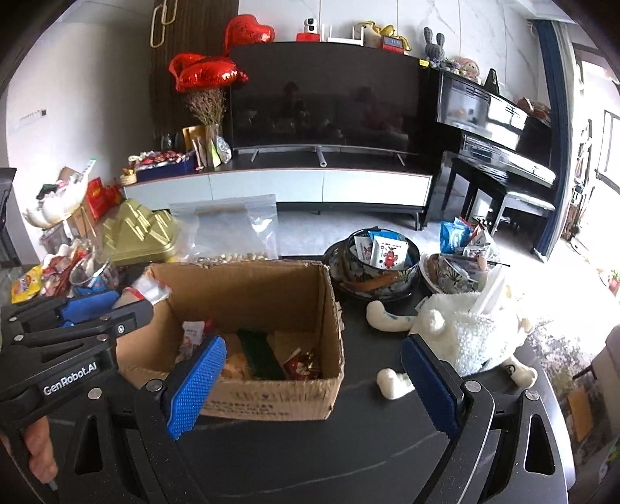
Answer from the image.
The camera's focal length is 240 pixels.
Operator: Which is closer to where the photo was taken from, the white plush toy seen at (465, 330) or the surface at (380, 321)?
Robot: The white plush toy seen at (465, 330)
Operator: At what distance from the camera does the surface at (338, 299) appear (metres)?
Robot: 0.442 metres
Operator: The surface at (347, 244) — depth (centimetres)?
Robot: 46.3 centimetres
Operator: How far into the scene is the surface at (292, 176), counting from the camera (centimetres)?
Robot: 123.0 centimetres
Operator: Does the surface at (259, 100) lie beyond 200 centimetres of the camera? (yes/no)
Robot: No
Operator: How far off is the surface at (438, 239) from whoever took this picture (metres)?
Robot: 1.410 metres
